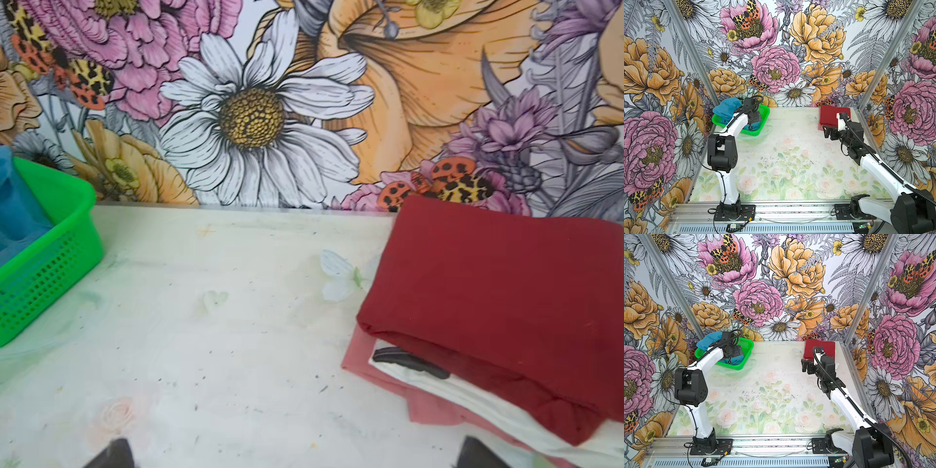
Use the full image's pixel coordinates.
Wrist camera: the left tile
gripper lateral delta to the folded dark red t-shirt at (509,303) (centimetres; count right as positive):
+20.0
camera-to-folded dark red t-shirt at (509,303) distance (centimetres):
30.0
